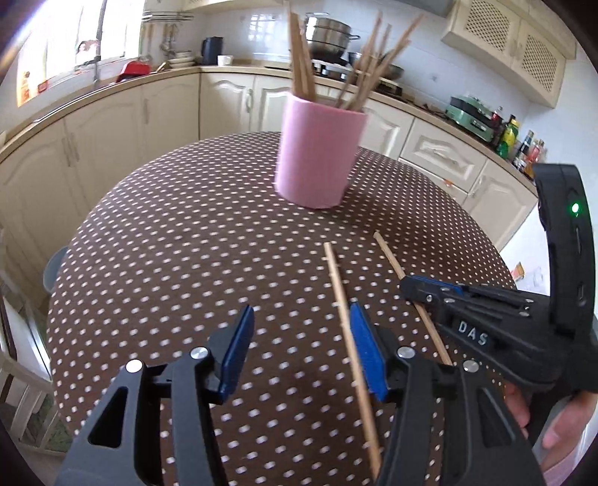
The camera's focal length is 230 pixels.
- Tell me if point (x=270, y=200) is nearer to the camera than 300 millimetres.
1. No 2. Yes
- 2
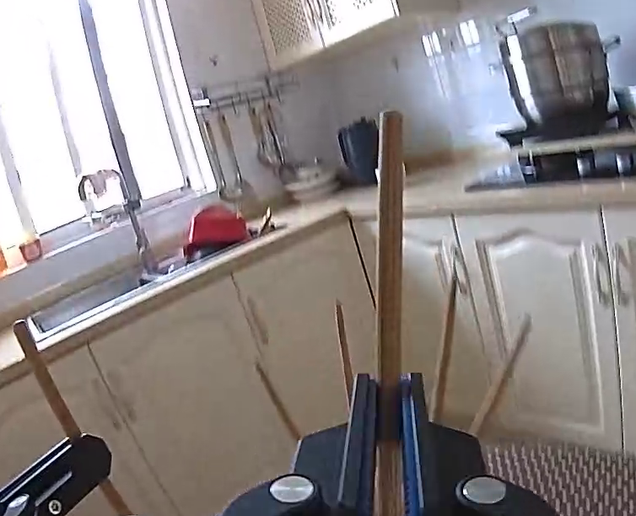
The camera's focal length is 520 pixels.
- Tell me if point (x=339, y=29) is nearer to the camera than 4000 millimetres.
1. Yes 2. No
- 1
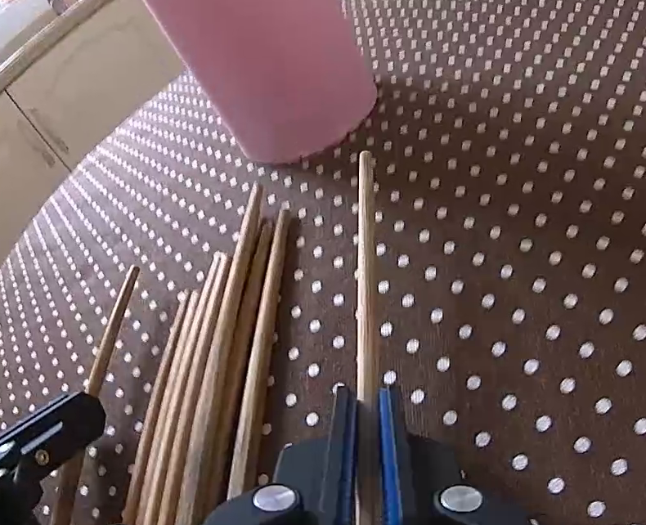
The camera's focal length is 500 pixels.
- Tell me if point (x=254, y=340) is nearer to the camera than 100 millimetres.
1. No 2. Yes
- 1
